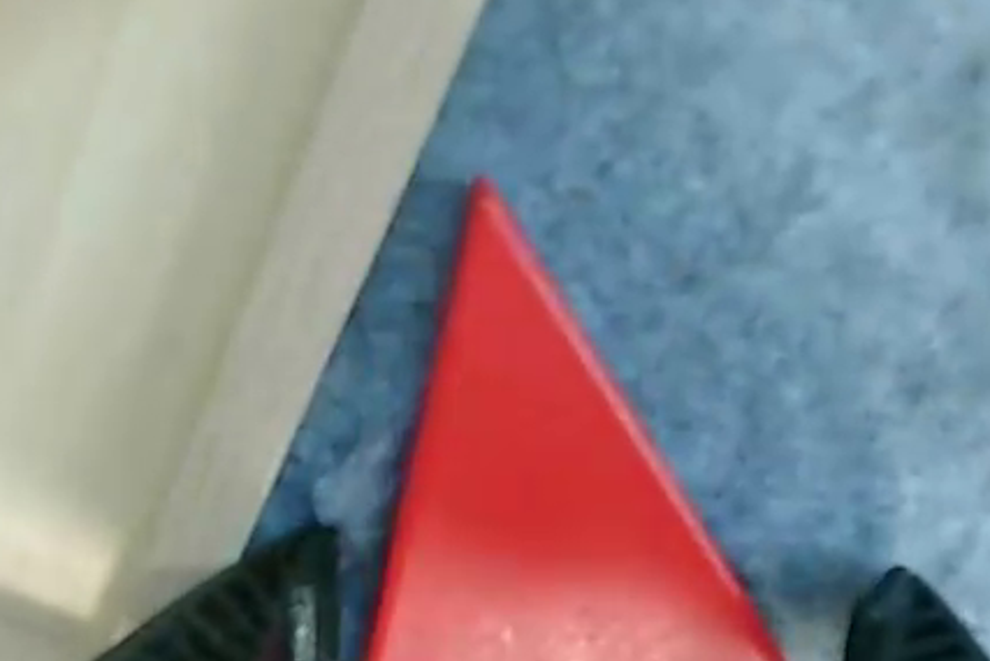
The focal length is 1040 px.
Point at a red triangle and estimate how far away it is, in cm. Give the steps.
Position in the image: (571, 659)
Edges: (392, 549), (767, 635)
Span in the image = √((767 - 392)² + (635 - 549)²) = 385 px
Real span ≈ 4.1 cm
Depth = focal length × real span / span in the image = 1040 × 4.1 / 385 = 11.1 cm
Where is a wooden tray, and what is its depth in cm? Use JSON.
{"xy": [1, 258], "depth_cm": 10.6}
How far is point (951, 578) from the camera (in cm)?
11.8
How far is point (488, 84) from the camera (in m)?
0.102
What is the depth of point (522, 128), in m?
0.103
